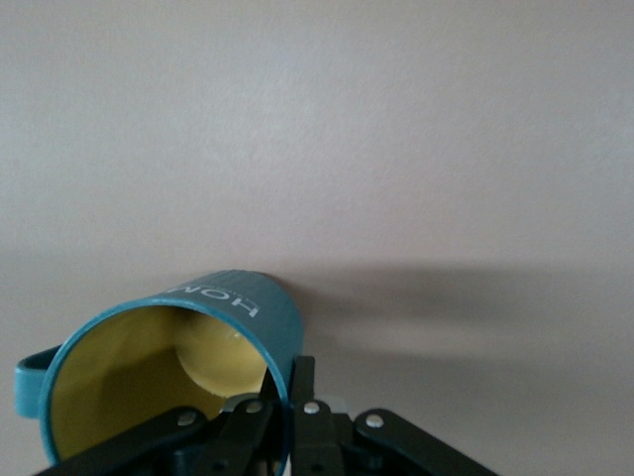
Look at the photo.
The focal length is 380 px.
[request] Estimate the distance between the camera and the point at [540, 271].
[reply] 20.8 centimeters
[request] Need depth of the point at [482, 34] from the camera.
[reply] 20.1 centimeters
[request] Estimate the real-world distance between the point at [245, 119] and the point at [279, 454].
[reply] 16.8 centimeters
